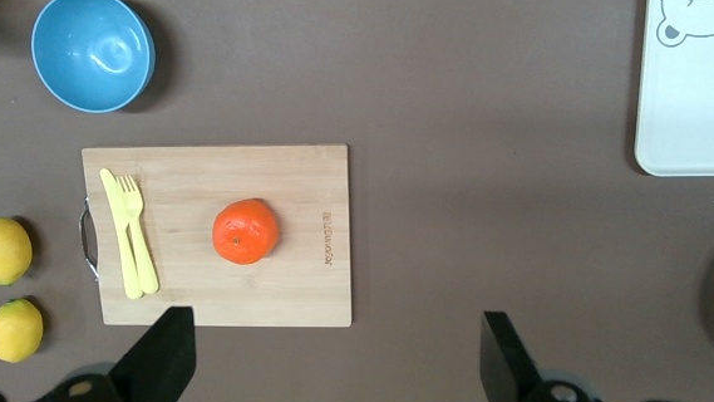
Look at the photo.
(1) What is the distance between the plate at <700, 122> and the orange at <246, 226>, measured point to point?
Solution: 55.5 cm.
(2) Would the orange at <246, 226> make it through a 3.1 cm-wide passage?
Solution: No.
